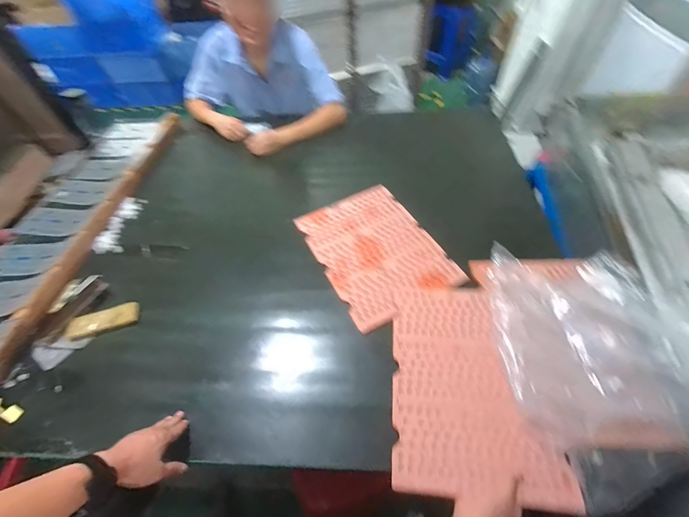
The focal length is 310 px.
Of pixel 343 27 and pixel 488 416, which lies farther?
pixel 343 27

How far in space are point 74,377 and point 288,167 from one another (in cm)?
78.8

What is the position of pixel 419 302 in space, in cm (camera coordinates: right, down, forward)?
(16.7, 9.8, 69.2)

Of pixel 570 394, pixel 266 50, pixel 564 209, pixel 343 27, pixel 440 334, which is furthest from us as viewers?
pixel 343 27

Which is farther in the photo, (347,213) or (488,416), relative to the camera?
(347,213)

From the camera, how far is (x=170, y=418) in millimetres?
568

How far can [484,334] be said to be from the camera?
644mm

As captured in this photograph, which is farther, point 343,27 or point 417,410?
point 343,27

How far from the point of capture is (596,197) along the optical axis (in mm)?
907

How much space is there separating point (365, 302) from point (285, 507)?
773 millimetres

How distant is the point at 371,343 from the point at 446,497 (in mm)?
277

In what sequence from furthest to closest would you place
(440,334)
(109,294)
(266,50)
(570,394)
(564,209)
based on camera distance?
(564,209), (266,50), (109,294), (440,334), (570,394)

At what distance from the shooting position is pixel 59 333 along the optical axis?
26.63 inches

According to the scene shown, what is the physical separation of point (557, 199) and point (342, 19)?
152.2 centimetres

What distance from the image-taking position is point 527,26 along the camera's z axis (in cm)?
170.3

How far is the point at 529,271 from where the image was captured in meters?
0.707

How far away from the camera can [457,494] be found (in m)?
0.482

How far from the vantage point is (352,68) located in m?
1.974

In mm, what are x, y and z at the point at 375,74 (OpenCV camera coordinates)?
(203, -1189, 2025)

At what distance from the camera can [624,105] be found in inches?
38.17

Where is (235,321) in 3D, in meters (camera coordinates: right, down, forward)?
(-0.249, 0.144, 0.715)

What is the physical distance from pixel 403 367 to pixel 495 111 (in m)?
1.966

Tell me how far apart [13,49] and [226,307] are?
1.180m
